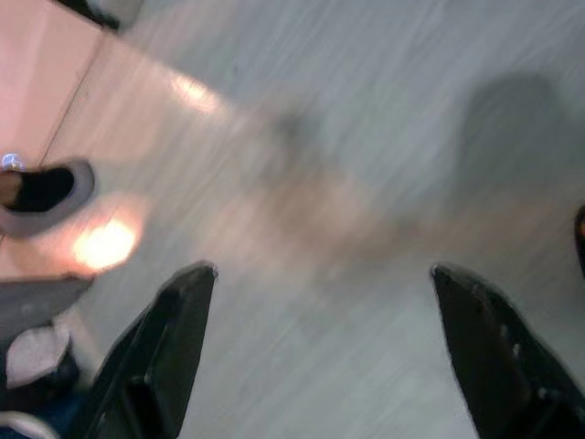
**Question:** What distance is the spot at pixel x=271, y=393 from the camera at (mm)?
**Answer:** 560 mm

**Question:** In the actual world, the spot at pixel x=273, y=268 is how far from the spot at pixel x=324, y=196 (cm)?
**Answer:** 13.1 cm

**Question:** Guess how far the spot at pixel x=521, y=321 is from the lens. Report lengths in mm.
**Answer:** 77 mm

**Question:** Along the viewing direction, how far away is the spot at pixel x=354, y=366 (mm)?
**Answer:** 521 mm

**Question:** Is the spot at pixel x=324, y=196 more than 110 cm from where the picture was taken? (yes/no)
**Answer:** No

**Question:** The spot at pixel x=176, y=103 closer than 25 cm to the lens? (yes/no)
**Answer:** No

